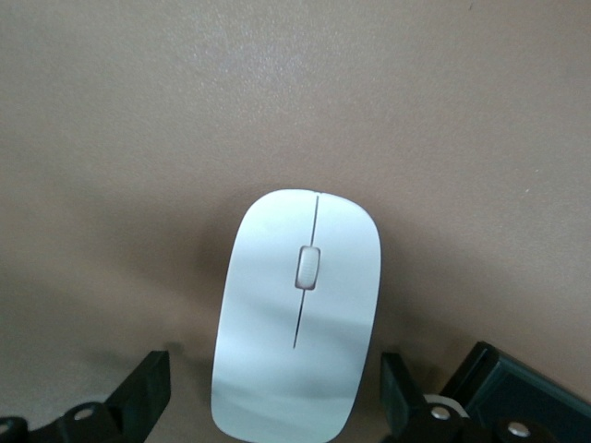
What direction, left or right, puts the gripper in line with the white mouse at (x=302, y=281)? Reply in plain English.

Hmm, right.

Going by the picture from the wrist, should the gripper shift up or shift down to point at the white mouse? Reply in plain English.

Needs to go up.

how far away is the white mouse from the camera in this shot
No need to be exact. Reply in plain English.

137 mm from the camera.

